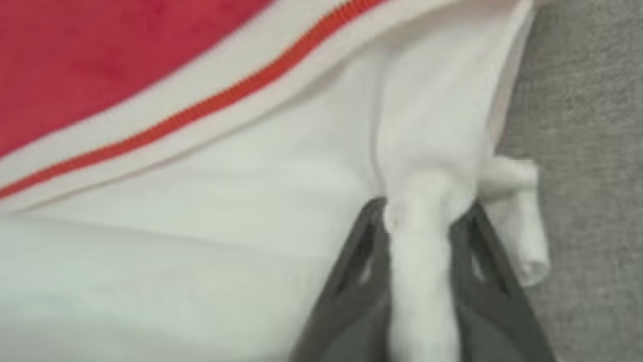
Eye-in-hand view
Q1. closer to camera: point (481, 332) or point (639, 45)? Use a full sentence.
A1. Looking at point (481, 332) and point (639, 45), the camera sits closer to point (481, 332).

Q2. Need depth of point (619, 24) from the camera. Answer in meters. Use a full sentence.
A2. The photo places point (619, 24) at a depth of 0.098 meters.

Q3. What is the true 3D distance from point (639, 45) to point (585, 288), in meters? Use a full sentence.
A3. From point (639, 45) to point (585, 288) it is 0.047 meters.

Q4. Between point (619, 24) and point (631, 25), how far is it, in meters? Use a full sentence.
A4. Measured in 3D, the distance from point (631, 25) to point (619, 24) is 0.002 meters.

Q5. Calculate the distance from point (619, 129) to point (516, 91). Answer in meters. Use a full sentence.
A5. As the crow flies, point (619, 129) to point (516, 91) is 0.019 meters.

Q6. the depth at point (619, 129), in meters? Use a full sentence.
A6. The distance from the camera to point (619, 129) is 0.090 meters.

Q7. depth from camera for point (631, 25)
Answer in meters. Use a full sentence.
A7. From where the picture was taken, point (631, 25) is about 0.097 meters away.

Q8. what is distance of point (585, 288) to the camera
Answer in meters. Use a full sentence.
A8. Point (585, 288) sits 0.082 meters from the camera.

